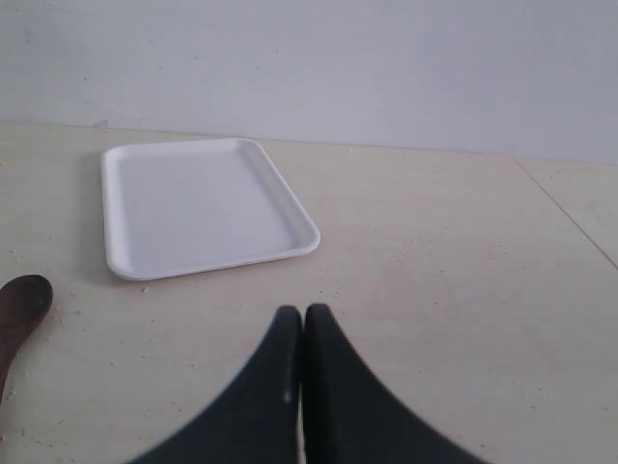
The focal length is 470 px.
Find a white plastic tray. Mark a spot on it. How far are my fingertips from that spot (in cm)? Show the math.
Where the fingertips would meet: at (304, 339), depth ≈ 12.0 cm
White plastic tray: at (205, 205), depth ≈ 51.6 cm
Forward = object depth - fingertip depth = 51.6 - 12.0 = 39.6 cm
Right of the fingertips ≈ -11.0 cm
Down from the fingertips ≈ -4.0 cm
Straight-line distance = √(forward² + right² + down²) = √(39.6² + (-11.0)² + (-4.0)²) = 41.3 cm
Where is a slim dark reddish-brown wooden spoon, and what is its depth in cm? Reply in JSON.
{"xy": [26, 295], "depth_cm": 35.7}
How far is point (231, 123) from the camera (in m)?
0.664
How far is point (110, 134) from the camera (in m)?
0.643
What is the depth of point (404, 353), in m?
0.365
